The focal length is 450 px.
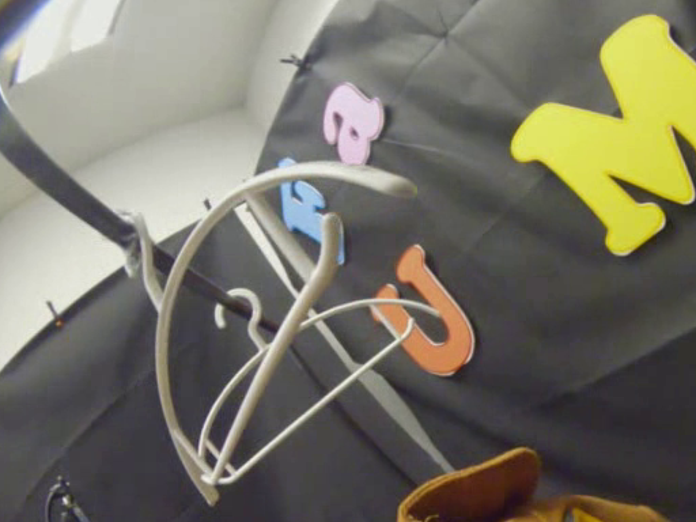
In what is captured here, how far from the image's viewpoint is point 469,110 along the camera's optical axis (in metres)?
0.723

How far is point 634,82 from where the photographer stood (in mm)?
463

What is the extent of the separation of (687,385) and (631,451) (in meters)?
0.208

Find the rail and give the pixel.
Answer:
(45, 169)

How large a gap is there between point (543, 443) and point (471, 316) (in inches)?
13.39

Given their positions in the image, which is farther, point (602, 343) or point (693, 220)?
point (602, 343)

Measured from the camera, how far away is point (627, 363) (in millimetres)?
561

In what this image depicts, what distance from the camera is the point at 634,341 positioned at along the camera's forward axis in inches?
21.46

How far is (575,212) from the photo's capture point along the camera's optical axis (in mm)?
592

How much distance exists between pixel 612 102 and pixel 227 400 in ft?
4.055

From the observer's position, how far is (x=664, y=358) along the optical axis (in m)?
0.505

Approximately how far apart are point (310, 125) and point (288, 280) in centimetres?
50.8

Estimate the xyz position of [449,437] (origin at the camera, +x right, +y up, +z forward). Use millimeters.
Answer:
(234, -502, 998)

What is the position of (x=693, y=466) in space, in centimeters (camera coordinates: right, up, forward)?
(55.3, -39.2, 47.5)

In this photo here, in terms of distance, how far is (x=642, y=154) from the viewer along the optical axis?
0.480 meters

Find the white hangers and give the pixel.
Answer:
(275, 356)

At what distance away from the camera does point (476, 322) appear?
81.9 cm

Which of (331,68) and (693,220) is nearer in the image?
(693,220)

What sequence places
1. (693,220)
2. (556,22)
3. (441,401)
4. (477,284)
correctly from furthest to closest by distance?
(441,401), (477,284), (556,22), (693,220)
